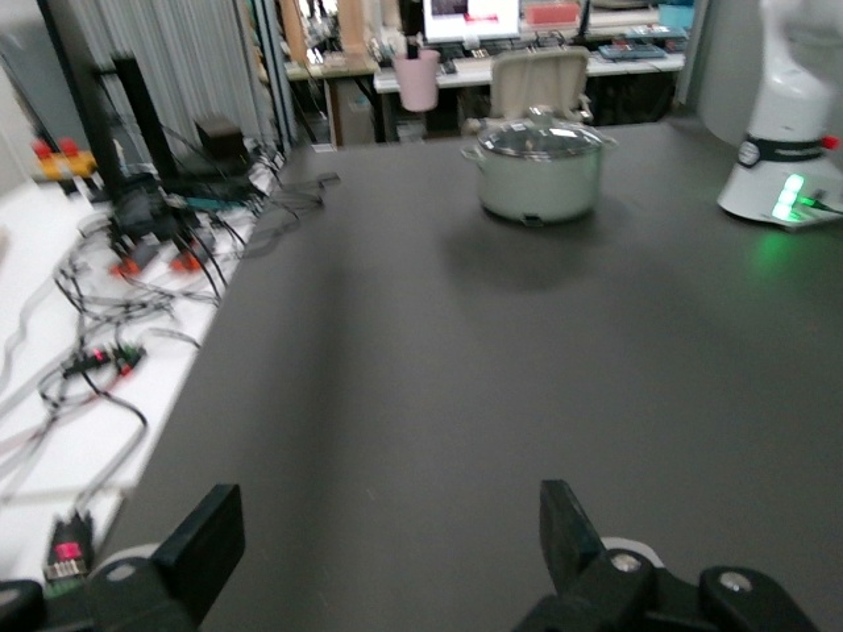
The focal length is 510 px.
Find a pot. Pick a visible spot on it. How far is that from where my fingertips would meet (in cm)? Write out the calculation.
Where the fingertips would meet: pixel (393, 514), depth ≈ 16.4 cm
Pot: pixel (540, 163), depth ≈ 90.2 cm
Ahead = object depth - fingertip depth = 90.2 - 16.4 = 73.8 cm
Right of the fingertips ≈ 21.3 cm
Down from the fingertips ≈ -34.1 cm
Straight-line distance = √(ahead² + right² + down²) = √(73.8² + 21.3² + (-34.1)²) = 84.0 cm
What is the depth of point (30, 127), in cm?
194.1
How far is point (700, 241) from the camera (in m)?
0.90
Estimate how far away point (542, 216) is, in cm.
96.0
